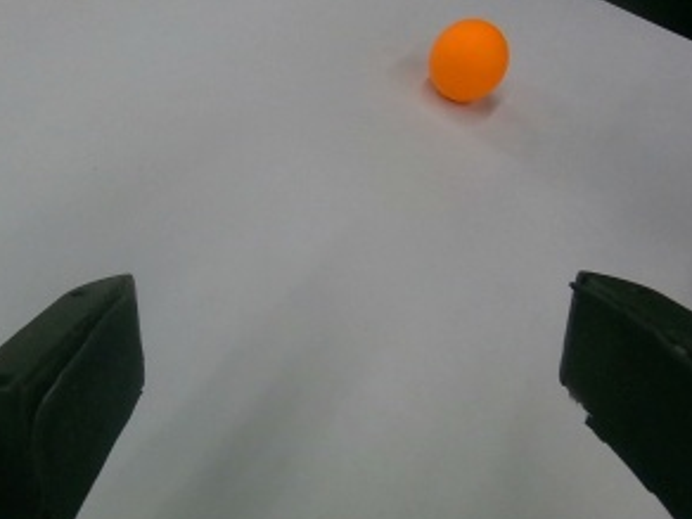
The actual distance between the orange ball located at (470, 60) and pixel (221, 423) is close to 8.2 inches.
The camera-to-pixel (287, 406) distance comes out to 6.6 inches.
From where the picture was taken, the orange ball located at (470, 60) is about 10.3 inches away.
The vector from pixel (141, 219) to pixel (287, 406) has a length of 3.7 inches.
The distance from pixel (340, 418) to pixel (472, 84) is 7.3 inches.
